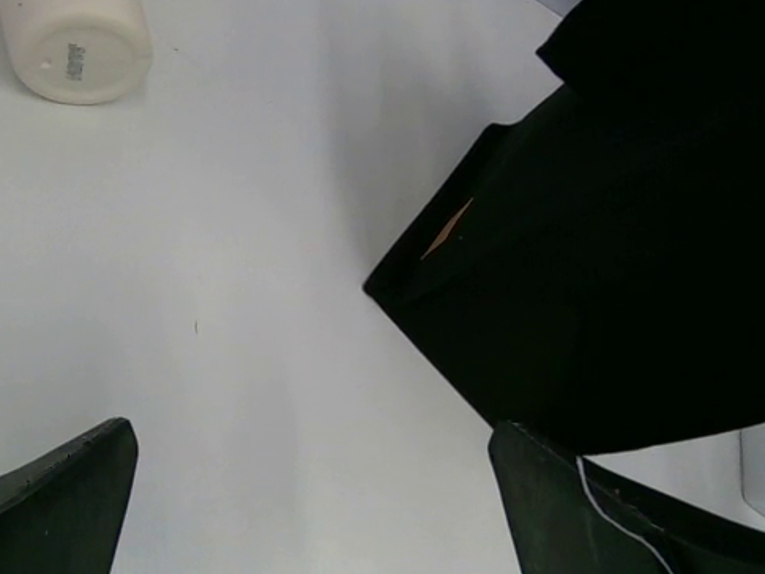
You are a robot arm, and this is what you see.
Is the cream-white cylindrical bottle at (73, 33) located on the left relative to the gripper in this image? (Y/N)
Answer: Y
Distance of the cream-white cylindrical bottle at (73, 33) from the lens?
Answer: around 287 mm
